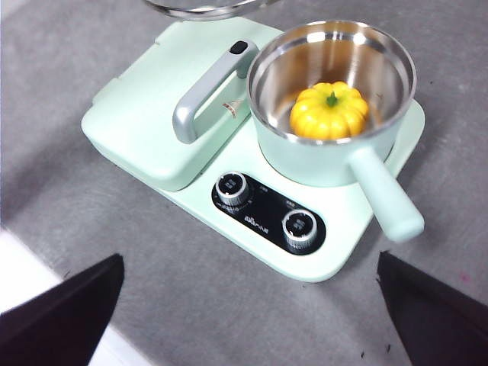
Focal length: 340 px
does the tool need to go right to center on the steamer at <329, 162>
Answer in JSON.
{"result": true}

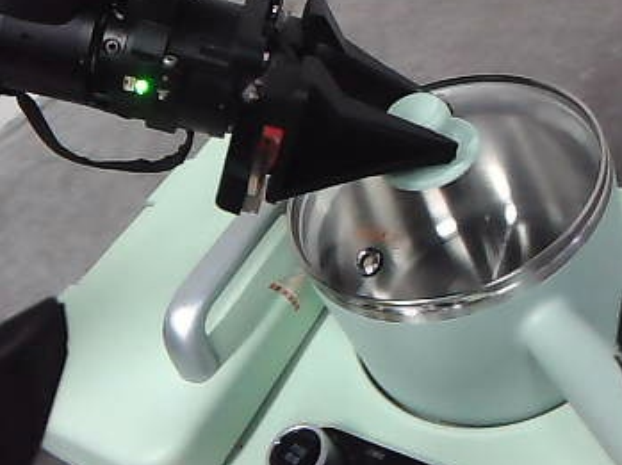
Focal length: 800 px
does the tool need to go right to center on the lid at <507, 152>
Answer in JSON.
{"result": true}

